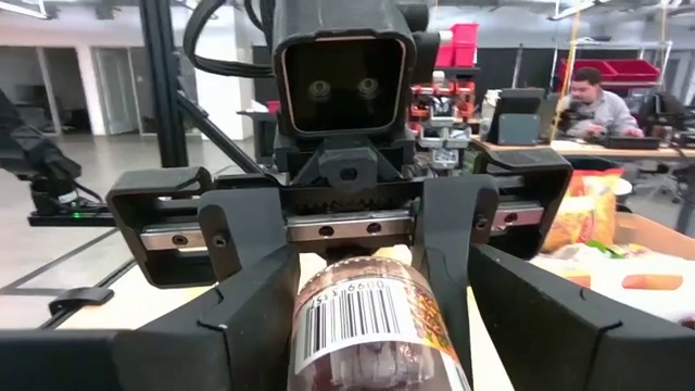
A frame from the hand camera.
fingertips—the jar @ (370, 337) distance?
approx. 39 millimeters
